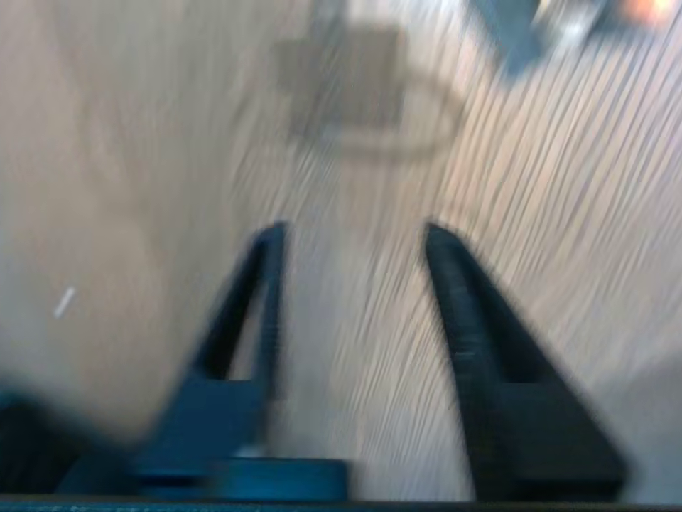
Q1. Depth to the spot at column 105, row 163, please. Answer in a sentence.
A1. The depth at the spot at column 105, row 163 is 11.5 inches.

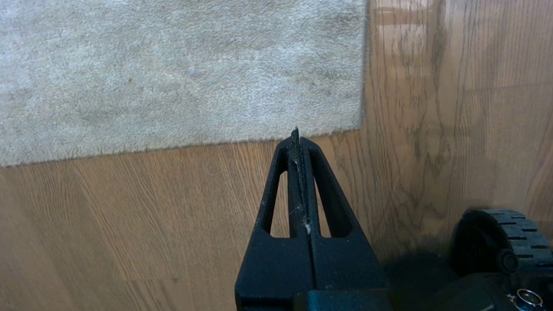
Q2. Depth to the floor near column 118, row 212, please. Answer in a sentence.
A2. The depth at the floor near column 118, row 212 is 20.9 inches.

